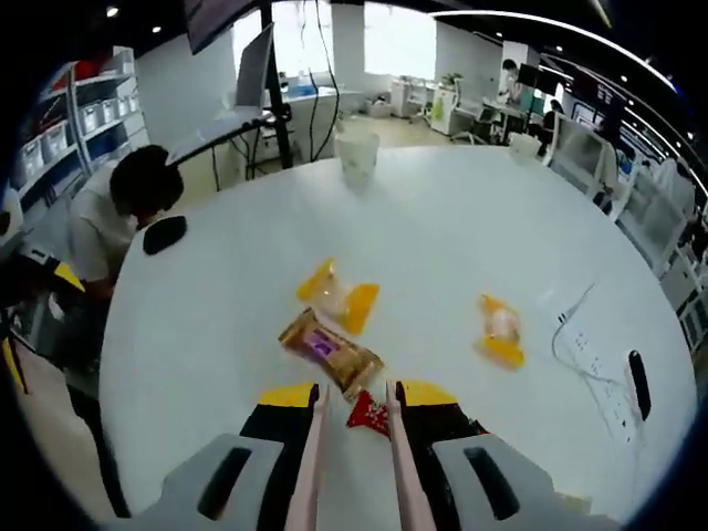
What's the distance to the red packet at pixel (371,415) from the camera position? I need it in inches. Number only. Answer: 6.0
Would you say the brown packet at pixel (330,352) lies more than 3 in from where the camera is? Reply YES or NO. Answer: YES
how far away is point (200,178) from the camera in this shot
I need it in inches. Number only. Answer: 83.2
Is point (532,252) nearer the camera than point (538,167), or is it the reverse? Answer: point (532,252)
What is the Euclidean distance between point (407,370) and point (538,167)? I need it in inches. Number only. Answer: 30.0
